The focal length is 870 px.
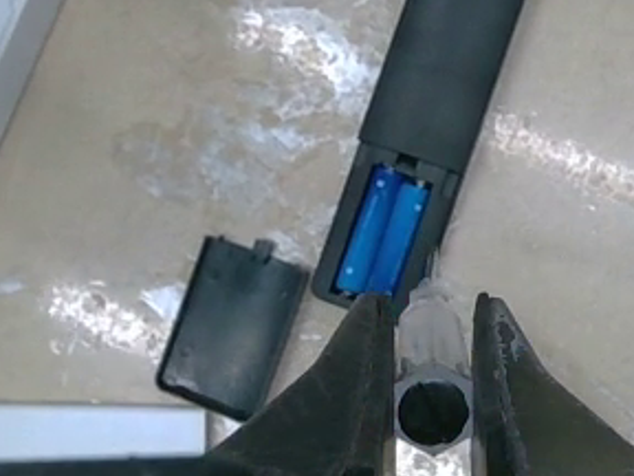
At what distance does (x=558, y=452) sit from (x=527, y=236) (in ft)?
0.71

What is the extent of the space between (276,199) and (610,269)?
0.389 feet

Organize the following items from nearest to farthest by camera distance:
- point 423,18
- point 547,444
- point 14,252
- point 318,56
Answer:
point 547,444, point 423,18, point 318,56, point 14,252

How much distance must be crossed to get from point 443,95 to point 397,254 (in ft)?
0.18

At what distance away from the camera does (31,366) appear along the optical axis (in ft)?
1.08

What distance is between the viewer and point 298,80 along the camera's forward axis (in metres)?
0.31

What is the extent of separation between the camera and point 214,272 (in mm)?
309

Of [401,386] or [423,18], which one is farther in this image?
[423,18]

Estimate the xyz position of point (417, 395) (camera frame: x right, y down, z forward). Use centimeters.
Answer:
(1.4, 2.2, 12.4)

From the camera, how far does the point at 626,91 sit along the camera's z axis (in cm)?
28.4

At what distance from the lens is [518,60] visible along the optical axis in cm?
29.2

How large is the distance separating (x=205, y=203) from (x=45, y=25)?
8.7 cm

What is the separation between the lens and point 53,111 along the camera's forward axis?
33.0 cm

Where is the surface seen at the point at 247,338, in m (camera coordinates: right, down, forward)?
(-0.023, 0.034, 0.304)

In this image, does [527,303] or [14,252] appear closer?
[527,303]

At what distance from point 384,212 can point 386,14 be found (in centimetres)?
7.2

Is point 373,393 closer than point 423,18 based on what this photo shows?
Yes

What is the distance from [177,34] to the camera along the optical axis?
320 mm

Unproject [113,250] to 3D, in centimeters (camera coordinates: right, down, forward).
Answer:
(-7.1, 0.4, 32.3)

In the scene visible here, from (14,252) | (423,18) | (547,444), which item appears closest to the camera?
(547,444)

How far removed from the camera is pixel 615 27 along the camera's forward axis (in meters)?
0.28

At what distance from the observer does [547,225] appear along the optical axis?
28.9 cm
